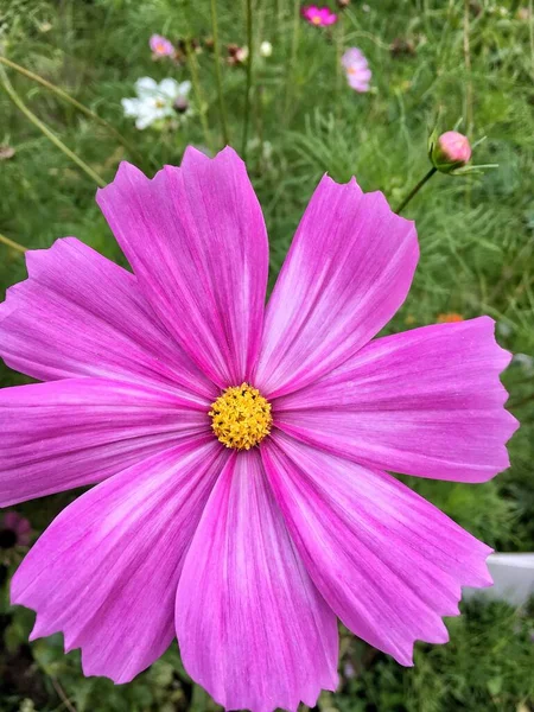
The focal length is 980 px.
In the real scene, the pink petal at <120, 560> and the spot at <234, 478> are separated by 1 in, point to point.
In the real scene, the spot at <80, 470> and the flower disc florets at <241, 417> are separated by 1 in, point to point.
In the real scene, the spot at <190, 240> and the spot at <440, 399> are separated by 2 in, point to point.
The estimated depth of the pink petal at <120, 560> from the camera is 6 in.
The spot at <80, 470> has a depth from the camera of 6 in.
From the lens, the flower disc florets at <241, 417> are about 7 in away.
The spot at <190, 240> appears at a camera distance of 6 in.
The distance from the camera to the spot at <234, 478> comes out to 7 in.
